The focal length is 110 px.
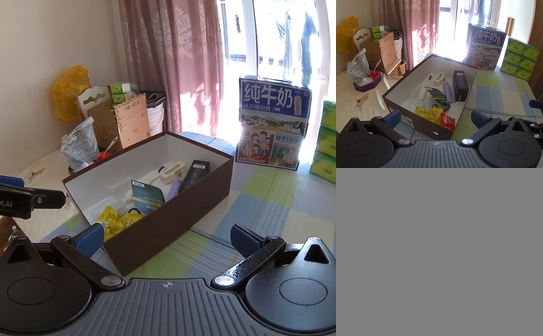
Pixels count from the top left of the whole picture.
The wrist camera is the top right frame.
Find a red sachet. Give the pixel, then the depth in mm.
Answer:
(447, 121), 364 mm

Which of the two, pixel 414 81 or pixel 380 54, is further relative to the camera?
pixel 380 54

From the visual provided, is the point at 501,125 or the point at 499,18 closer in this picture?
the point at 501,125

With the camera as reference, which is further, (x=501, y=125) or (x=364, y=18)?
(x=364, y=18)

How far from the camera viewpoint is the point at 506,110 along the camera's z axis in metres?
0.45

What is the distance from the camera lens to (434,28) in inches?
58.42

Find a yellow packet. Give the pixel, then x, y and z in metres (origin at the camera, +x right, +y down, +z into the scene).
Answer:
(429, 114), at (-0.038, 0.113, 0.385)

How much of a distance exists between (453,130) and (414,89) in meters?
0.32

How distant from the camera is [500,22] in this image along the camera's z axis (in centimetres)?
110.1

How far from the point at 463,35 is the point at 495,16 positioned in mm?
661

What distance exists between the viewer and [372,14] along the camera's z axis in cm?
122.8

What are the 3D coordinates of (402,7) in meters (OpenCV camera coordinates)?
(-0.535, -1.133, 1.240)

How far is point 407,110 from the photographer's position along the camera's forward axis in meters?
0.29

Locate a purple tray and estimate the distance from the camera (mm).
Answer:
(367,85), 856 mm

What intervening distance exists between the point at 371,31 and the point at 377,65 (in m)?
0.61

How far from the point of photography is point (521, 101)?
49.0 centimetres

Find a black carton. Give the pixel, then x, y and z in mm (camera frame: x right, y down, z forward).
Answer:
(460, 86), at (86, 10, 442)

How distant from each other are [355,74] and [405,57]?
1026 millimetres

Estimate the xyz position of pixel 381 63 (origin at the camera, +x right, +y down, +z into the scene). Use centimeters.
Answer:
(-63.8, -22.9, 107.2)

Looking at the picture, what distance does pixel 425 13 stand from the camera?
4.357ft

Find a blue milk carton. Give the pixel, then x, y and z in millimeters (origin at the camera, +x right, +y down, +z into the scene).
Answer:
[485,47], at (279, -224, 596)

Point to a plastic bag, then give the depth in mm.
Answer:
[358, 66], 856 mm

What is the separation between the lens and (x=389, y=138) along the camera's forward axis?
0.203 ft
